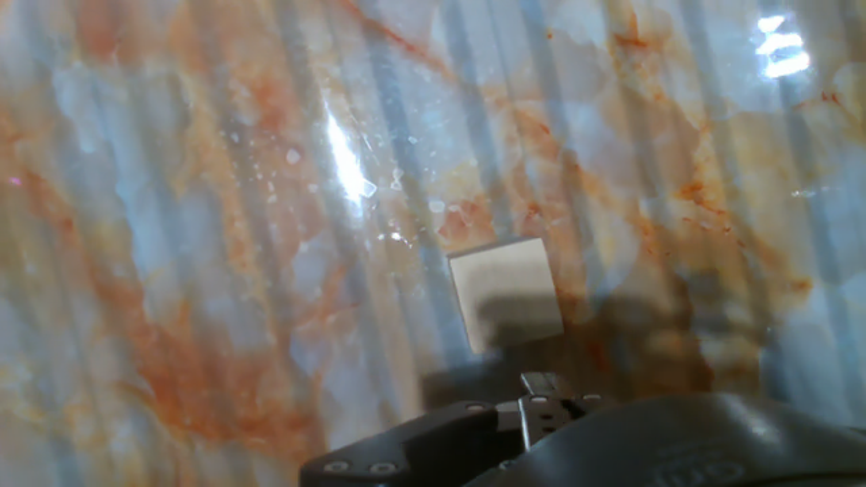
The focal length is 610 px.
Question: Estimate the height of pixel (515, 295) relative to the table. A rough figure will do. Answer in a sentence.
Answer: It's 5 cm up.

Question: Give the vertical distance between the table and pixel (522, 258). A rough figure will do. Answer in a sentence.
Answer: Its height is 5 cm.

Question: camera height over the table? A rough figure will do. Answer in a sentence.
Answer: It's 35 cm up.

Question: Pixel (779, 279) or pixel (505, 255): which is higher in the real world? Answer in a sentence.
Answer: Pixel (505, 255) is higher.

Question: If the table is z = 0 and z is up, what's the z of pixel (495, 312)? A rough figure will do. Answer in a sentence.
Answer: Its height is 5 cm.

